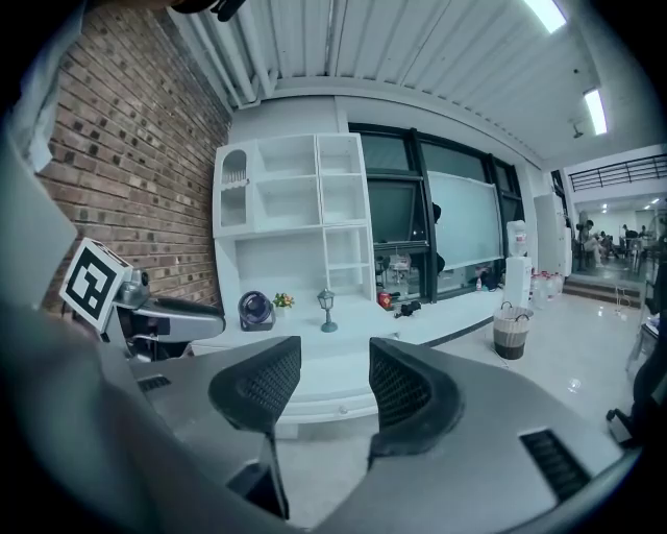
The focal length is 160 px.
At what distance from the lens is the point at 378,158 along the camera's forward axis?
165.4 cm

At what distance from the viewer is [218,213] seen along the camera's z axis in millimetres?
851

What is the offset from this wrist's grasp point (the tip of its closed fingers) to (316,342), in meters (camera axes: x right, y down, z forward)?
(-0.068, 0.270, 0.490)

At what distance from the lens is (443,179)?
1704 mm

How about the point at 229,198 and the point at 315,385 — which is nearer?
the point at 315,385

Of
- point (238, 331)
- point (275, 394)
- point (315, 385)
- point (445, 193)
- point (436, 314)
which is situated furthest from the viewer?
point (445, 193)

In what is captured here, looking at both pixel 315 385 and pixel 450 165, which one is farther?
pixel 450 165

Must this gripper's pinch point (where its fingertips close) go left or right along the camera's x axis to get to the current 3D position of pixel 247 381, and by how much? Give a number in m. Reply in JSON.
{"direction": "left", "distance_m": 0.035}

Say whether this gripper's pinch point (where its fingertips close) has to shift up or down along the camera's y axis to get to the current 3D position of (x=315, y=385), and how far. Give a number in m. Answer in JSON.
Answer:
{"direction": "down", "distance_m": 0.406}

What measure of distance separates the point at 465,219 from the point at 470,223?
0.120 m

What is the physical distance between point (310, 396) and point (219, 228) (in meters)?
1.015

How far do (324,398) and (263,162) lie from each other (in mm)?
1411

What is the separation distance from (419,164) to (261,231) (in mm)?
1897

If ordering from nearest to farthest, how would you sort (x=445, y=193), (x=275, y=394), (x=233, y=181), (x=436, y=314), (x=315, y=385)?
(x=275, y=394), (x=315, y=385), (x=233, y=181), (x=436, y=314), (x=445, y=193)

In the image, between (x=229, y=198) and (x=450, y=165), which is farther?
(x=450, y=165)

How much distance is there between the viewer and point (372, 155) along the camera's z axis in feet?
5.392

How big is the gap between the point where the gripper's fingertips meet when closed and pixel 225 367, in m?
0.066

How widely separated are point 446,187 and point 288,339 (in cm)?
243.4

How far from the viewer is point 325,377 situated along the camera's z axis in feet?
1.787

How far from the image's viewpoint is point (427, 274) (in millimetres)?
1732

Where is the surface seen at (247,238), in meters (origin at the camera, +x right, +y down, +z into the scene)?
(-0.643, -0.179, 1.071)

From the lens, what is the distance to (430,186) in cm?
168.1

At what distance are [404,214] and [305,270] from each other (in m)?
1.316

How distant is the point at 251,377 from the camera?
0.208ft

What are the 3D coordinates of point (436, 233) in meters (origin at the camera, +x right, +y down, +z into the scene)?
(1.219, -0.356, 1.705)

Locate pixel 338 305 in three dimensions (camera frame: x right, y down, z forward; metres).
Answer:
(0.021, 0.273, 0.998)

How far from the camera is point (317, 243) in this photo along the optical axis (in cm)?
125.0
